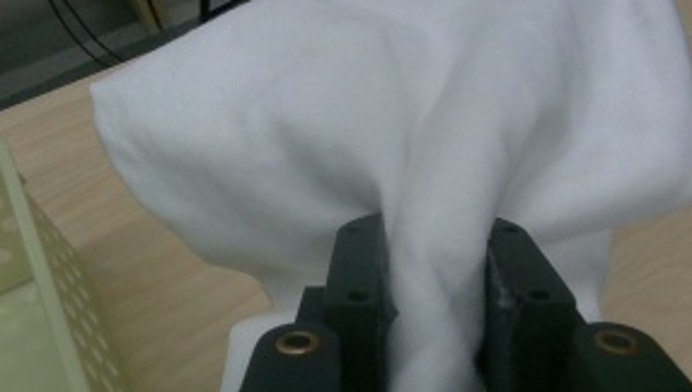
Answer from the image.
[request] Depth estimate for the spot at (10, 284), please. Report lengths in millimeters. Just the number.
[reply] 284
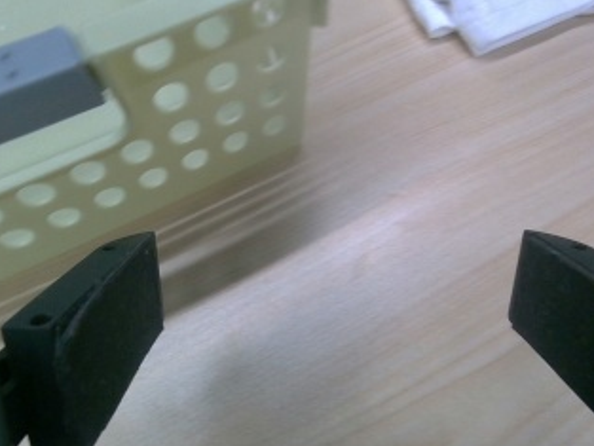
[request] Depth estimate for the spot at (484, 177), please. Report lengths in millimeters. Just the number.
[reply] 164
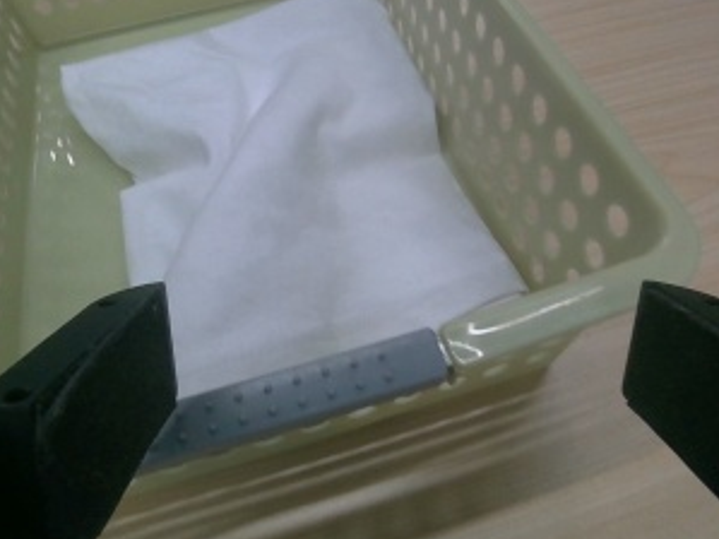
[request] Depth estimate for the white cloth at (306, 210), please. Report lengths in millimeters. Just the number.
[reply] 193
